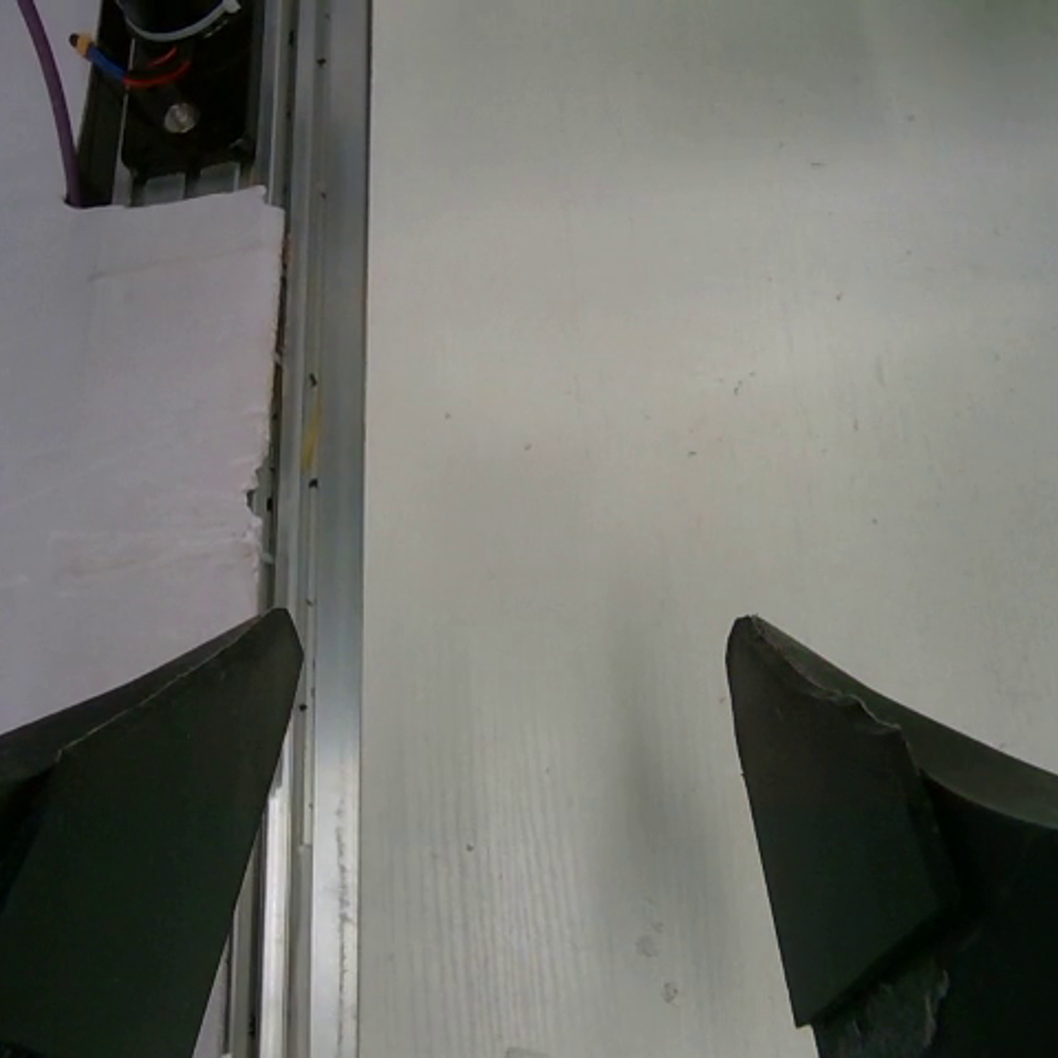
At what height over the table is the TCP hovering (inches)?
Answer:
Approx. 6.6 inches
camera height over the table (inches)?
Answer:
Approx. 12.3 inches
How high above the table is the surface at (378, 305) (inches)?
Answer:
Approx. 0.0 inches
